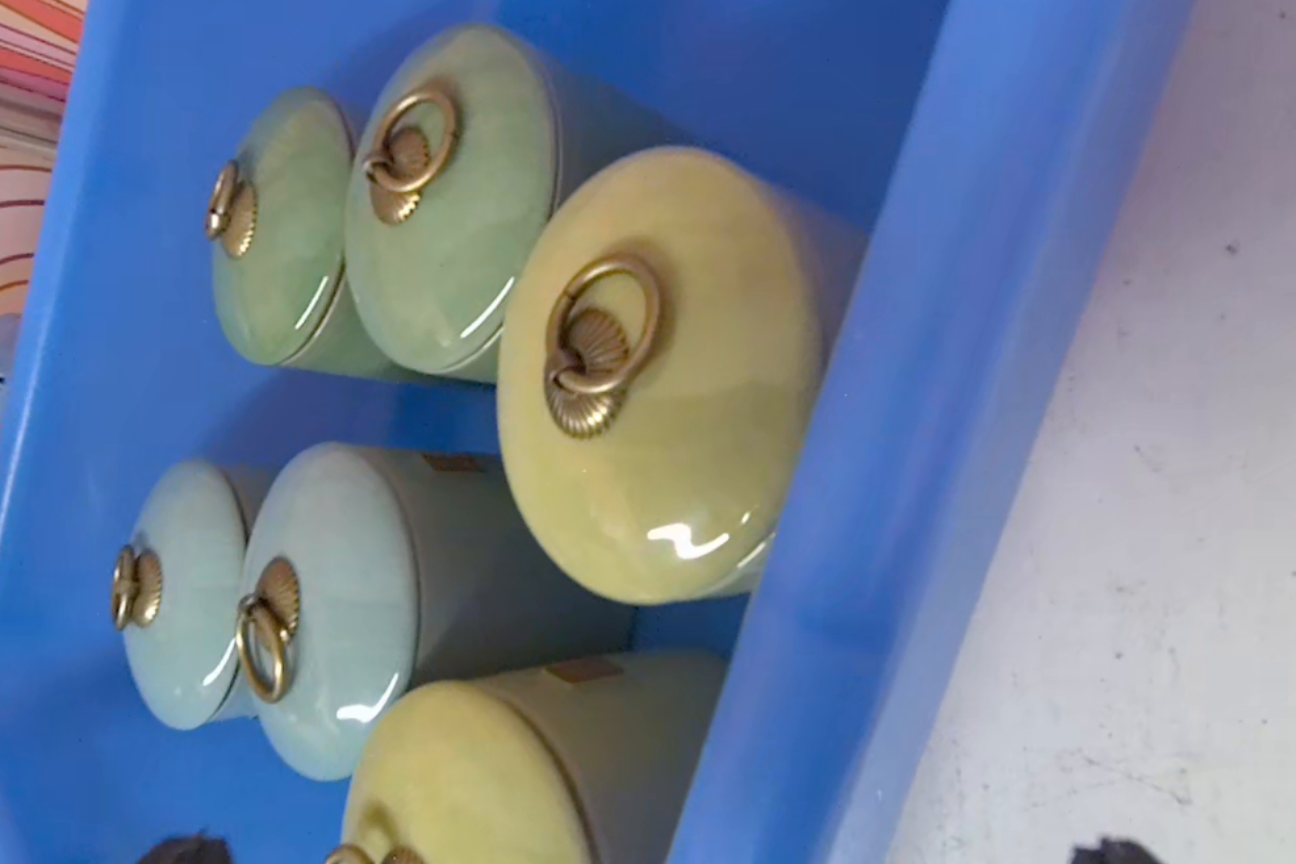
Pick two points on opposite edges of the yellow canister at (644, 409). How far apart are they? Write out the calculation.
Actual span ≈ 7.4 cm
Endpoints: (590, 587), (722, 157)
Span in pixels = √((722 - 590)² + (587 - 157)²) = 450 px
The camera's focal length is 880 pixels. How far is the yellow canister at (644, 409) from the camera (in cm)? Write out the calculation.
Distance = focal length × actual span / span in pixels = 880 × 7.4 / 450 = 14.5 cm
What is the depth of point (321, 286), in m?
0.247
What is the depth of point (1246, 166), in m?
0.187
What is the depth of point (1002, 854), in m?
0.204
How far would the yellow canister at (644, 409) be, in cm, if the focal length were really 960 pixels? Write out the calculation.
Distance = focal length × actual span / span in pixels = 960 × 7.4 / 450 = 15.8 cm
